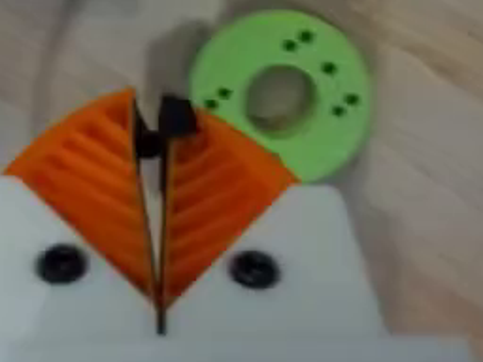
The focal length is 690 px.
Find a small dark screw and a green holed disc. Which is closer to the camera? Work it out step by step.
Small dark screw: pixel (63, 263), depth ≈ 14.2 cm
Green holed disc: pixel (276, 42), depth ≈ 33.2 cm
Depths: 14.2 < 33.2
Closer: small dark screw
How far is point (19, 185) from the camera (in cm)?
15.9
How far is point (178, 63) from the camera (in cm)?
35.7
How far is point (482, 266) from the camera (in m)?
0.367
